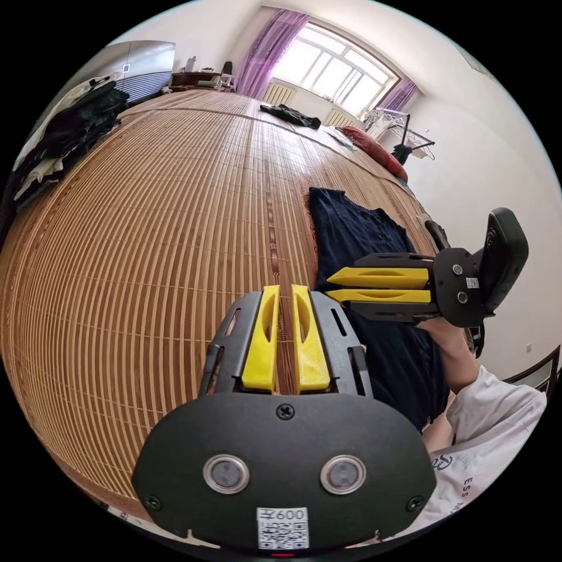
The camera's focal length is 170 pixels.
- camera-to-point (383, 324) distance (centimeters): 32
- point (367, 216) behind point (369, 342) (depth) (centimeters): 25
- point (192, 290)/point (234, 202) farther from lens: point (234, 202)
- camera range to point (173, 260) (centimeters): 22
- lens-to-point (268, 208) distance (centimeters): 34
- Euclidean distance point (268, 208) to point (173, 260) (centimeters): 22
